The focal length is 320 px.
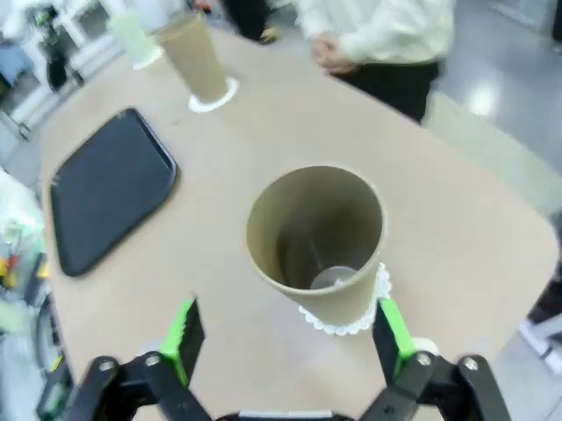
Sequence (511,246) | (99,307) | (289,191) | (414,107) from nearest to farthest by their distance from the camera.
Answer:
(289,191) → (511,246) → (99,307) → (414,107)

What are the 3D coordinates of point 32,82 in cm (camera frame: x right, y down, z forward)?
(-312.6, -173.9, 279.4)

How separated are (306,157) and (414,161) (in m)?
0.140

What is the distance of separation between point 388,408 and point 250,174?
0.380 m

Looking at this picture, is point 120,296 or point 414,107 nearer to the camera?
point 120,296

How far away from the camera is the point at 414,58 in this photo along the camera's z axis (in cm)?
56.9

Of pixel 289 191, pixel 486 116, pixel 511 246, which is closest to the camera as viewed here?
pixel 289 191

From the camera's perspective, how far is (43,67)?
280.5cm

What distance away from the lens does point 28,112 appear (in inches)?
117.30

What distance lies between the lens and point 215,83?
51.0cm

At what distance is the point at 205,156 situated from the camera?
1.536ft

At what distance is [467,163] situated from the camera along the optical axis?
13.57 inches

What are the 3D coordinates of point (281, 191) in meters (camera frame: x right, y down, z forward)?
(-0.001, -0.020, 0.212)

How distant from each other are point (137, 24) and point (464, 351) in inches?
37.08

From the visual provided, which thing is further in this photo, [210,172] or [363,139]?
[210,172]

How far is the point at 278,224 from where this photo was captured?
0.229m

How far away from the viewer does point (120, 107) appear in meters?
0.649

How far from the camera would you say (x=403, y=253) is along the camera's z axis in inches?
12.51

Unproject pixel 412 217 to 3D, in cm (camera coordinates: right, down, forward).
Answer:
(14.4, -0.4, 33.3)

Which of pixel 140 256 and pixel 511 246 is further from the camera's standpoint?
pixel 140 256

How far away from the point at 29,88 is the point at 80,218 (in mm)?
4007

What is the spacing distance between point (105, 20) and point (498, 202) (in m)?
4.354

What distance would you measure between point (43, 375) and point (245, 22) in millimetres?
2513
